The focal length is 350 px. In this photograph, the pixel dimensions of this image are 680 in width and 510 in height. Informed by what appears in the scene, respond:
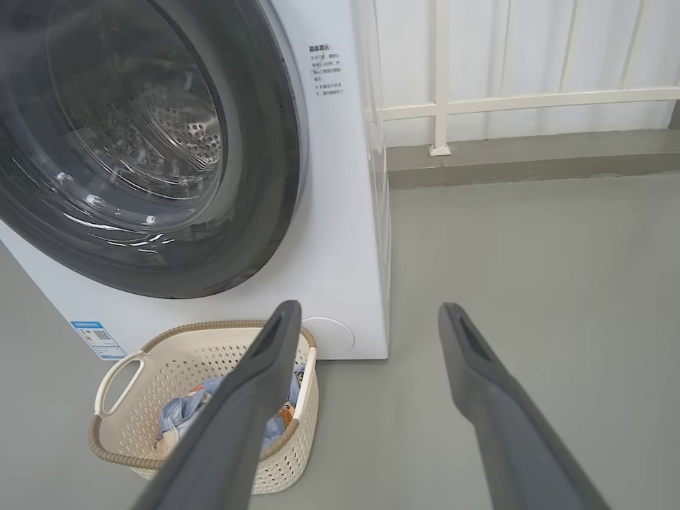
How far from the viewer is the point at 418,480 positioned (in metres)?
0.450

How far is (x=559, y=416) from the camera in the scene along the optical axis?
48.4cm

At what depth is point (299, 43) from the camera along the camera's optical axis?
0.340m

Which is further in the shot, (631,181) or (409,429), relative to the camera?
(631,181)

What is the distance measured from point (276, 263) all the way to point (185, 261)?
0.386 ft

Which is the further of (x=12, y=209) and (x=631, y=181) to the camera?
(x=631, y=181)

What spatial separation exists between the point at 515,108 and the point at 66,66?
3.693 ft

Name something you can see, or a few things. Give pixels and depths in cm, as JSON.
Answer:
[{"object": "door", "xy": [259, 142], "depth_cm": 36.6}, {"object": "white railing", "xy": [579, 95], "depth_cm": 102.5}]

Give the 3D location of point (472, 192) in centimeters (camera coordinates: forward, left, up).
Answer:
(107.6, -41.0, 19.4)

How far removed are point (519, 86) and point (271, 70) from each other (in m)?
1.057

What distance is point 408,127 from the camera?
121.2cm

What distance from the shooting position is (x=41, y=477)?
21.15 inches

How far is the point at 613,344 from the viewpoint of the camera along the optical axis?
1.840 feet

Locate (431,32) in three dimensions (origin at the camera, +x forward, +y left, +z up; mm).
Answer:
(1035, -272, 668)

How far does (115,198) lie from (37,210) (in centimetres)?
9.7

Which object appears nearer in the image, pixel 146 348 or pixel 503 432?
pixel 503 432

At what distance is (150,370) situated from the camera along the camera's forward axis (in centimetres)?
54.4

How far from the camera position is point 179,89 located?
0.419 m
